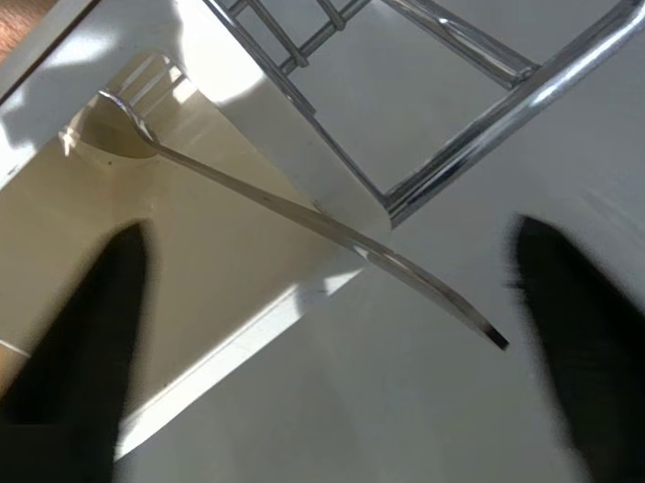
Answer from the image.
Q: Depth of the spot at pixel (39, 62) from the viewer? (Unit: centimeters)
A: approximately 9.5 centimeters
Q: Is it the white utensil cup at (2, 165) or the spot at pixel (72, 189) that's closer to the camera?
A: the white utensil cup at (2, 165)
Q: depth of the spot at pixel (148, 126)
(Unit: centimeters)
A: approximately 21.3 centimeters
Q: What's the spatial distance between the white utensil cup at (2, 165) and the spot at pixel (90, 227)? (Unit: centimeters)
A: approximately 9.4 centimeters
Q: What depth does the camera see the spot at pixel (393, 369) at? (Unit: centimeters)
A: approximately 16.5 centimeters
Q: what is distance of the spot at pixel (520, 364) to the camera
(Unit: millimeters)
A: approximately 148 millimeters
